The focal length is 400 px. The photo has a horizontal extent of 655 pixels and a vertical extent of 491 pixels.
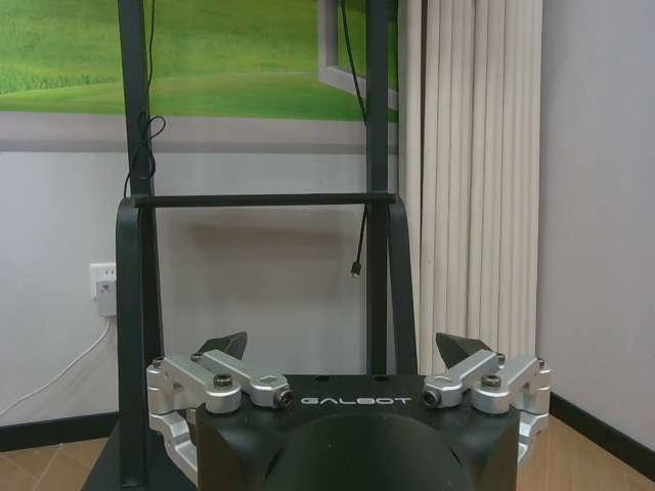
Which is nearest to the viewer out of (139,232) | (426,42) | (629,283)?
(139,232)

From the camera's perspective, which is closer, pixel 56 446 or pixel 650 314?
pixel 650 314

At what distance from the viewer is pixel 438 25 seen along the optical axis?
933 mm

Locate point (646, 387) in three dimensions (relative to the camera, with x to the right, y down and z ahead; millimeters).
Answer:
(666, 288, 816)

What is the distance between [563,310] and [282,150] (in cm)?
81.5

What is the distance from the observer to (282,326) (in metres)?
1.06

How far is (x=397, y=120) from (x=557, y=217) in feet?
1.55

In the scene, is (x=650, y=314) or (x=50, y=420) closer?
(x=650, y=314)

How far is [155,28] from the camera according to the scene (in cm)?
90.1

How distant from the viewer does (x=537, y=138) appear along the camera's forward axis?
1025 millimetres

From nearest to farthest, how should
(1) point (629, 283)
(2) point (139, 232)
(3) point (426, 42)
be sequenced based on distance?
(2) point (139, 232), (1) point (629, 283), (3) point (426, 42)

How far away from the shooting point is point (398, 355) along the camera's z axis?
79.6 cm

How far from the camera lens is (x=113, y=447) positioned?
2.722 feet

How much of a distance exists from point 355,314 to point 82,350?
2.254 ft

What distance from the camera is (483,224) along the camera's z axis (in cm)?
101.3

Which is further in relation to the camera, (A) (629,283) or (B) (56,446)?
(B) (56,446)

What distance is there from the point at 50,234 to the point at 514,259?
113.3 cm

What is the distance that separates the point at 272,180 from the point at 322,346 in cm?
46.6

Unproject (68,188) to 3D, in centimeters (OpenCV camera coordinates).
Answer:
(-57.9, -13.4, 89.9)

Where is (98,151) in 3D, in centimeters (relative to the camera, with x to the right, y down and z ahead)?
(-51.2, -21.9, 90.5)

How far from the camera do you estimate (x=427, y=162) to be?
3.156ft

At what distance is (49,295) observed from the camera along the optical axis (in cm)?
91.5

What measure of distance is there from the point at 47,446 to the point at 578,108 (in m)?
1.49
